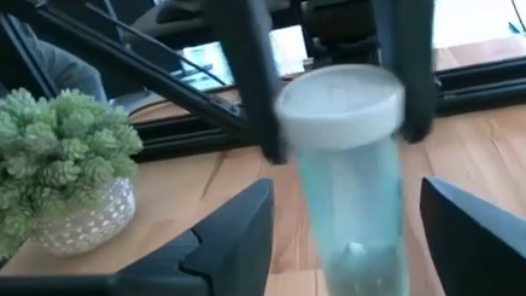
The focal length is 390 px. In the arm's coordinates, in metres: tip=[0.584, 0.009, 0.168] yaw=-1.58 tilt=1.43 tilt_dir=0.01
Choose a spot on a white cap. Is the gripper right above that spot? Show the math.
White cap: at (339, 108)
Going straight down, the gripper lands: below the picture
Error right in the picture ≈ 0.000 m
Error up in the picture ≈ -0.020 m (measured parallel to the ground, though from here the point appears above the landing spot)
Picture right, in the arm's axes = (cos(yaw), sin(yaw)) = (cos(-1.58), sin(-1.58)) = (-0.009, -1.000)
Picture up, in the arm's axes = (-sin(yaw), cos(yaw)) = (1.000, -0.009)
Move = error right × picture right + error up × picture up = 0.000 × (-0.009, -1.000) + (-0.020) × (1.000, -0.009) = (-0.020, 0.000) m
Target = tip + move = (0.584, 0.009) + (-0.020, 0.000) = (0.564, 0.009) m
Distance to move = √((-0.020)² + 0.000²) = 0.02000 m
Lined up (within 0.02 m)? 0.02000 ≥ 0.02, so no
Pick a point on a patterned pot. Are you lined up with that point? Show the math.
Patterned pot: at (69, 238)
Going straight down, the gripper lands: below the picture
Error right in the picture ≈ -0.252 m
Error up in the picture ≈ 0.160 m
Picture right, in the arm's axes = (cos(yaw), sin(yaw)) = (cos(-1.58), sin(-1.58)) = (-0.009, -1.000)
Picture up, in the arm's axes = (-sin(yaw), cos(yaw)) = (1.000, -0.009)
Move = error right × picture right + error up × picture up = -0.252 × (-0.009, -1.000) + 0.160 × (1.000, -0.009) = (0.162, 0.251) m
Target = tip + move = (0.584, 0.009) + (0.162, 0.251) = (0.746, 0.260) m
Distance to move = √(0.162² + 0.251²) = 0.299 m
Lined up (within 0.02 m)? 0.299 ≥ 0.02, so no
